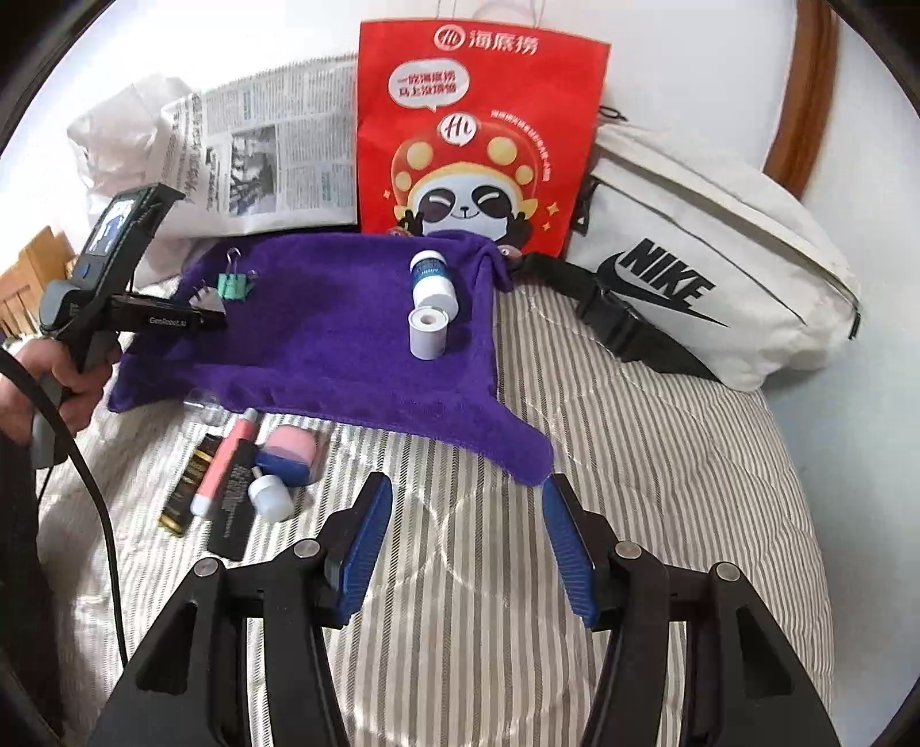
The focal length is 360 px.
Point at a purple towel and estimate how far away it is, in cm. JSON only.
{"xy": [317, 338], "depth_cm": 28.0}
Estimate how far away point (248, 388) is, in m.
0.211
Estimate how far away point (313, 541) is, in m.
0.076
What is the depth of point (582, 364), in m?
0.295
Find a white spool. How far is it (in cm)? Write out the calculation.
Pixel: (426, 320)
Endpoints: (428, 306), (428, 359)
Size in pixels = 359 - 306 = 53 px
Actual size ~ 4.1 cm
Distance from the camera = focal length * actual size / size in pixels = 360 * 4.1 / 53 = 27.8 cm
